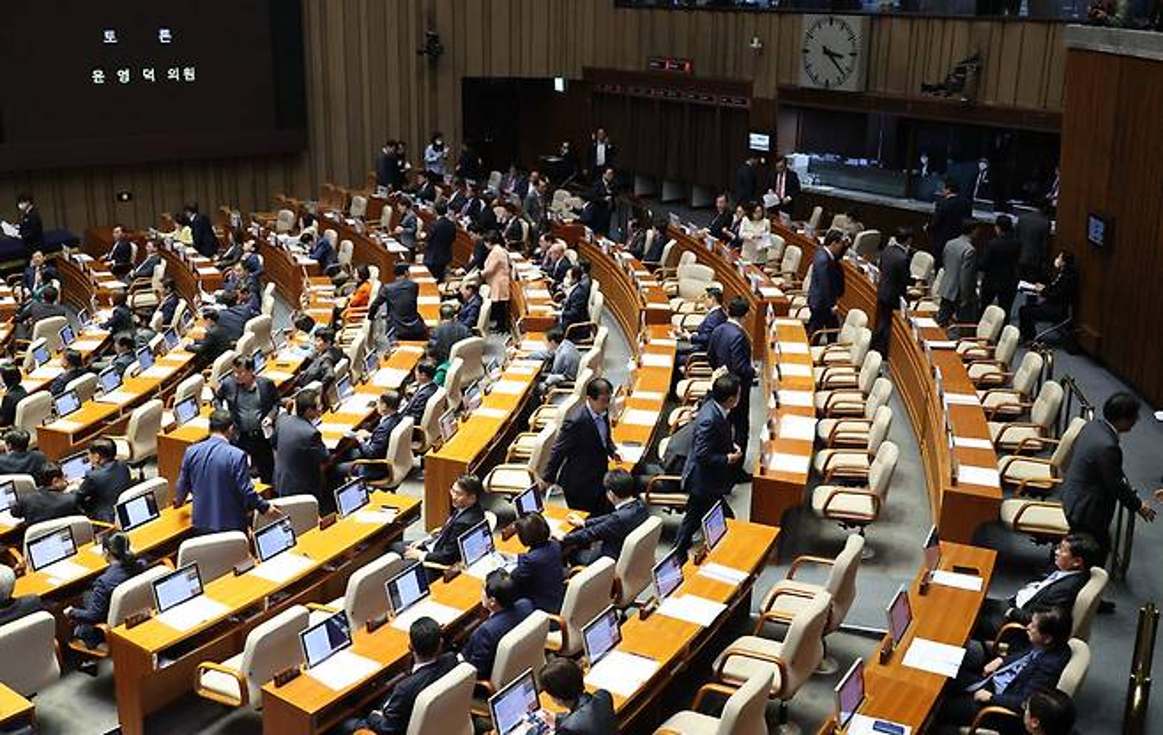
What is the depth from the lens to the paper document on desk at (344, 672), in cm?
687.1
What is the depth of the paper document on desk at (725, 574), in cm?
792.2
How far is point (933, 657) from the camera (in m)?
6.859
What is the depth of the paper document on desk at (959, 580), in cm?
772.5
